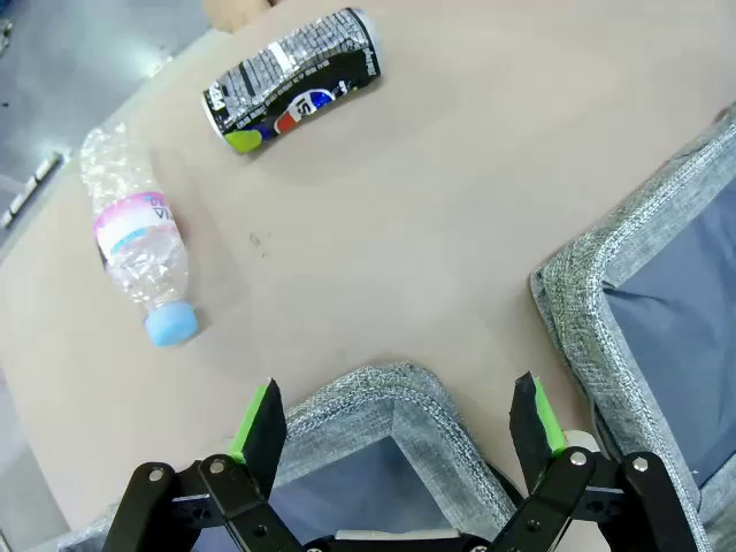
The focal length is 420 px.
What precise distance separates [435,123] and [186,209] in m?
0.178

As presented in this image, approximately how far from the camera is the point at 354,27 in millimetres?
212

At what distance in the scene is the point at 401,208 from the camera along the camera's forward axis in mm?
247

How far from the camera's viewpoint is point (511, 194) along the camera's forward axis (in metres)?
0.237

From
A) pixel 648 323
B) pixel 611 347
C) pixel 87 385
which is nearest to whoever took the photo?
pixel 611 347

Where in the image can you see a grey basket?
(345, 392)

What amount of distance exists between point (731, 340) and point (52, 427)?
1.757 ft

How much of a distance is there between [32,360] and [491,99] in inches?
17.21

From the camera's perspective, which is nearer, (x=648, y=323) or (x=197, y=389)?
(x=648, y=323)

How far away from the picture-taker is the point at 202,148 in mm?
274

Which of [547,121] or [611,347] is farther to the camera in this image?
[547,121]

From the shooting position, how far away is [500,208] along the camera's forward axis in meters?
0.237

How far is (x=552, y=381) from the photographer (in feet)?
0.728

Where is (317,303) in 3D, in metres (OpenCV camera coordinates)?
(-0.033, 0.013, 0.249)

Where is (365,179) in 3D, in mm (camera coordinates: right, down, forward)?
(-5, -63, 252)

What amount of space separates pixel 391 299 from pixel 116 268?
17.1cm

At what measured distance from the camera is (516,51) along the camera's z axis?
245 mm

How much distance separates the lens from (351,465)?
0.228 metres
